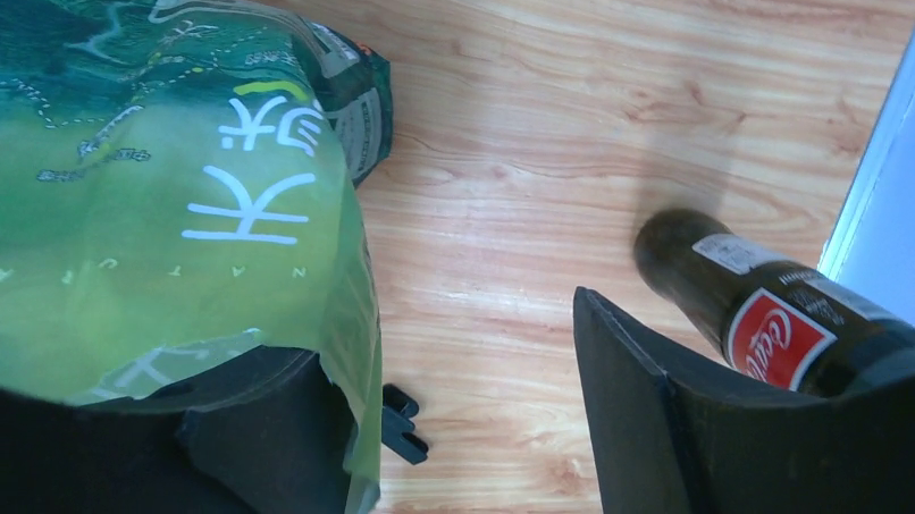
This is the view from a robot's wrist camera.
Operator: If I put my fingers on the left side of the small black clip @ 399,409, from the camera's view, are they between the small black clip @ 399,409 and the dark bottle @ 794,329?
Robot: no
Operator: To crop the dark bottle @ 794,329 out of this picture while leaving the small black clip @ 399,409 in, which edge, left or right, should the crop come from?
Robot: right
Operator: With image rows numbered from the top starting at zero, is the row number of the small black clip @ 399,409 larger than that of the dark bottle @ 794,329?
Robot: yes
Operator: Applying a synthetic depth-of-field filter focused right near the lens, which would lose more detail, the small black clip @ 399,409 or the dark bottle @ 794,329?
Robot: the small black clip
